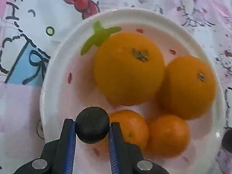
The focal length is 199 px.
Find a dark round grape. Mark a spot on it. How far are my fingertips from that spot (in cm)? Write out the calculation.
Where the fingertips would meet: at (90, 128), depth ≈ 13.1 cm
Dark round grape: at (93, 119), depth ≈ 11.7 cm
Forward = object depth - fingertip depth = 11.7 - 13.1 = -1.4 cm
Right of the fingertips ≈ 0.2 cm
Down from the fingertips ≈ -0.9 cm
Distance = sqrt(forward^2 + right^2 + down^2) = sqrt((-1.4)^2 + 0.2^2 + (-0.9)^2) = 1.7 cm
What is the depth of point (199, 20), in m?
0.24
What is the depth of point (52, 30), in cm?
18.0
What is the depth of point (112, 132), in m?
0.11
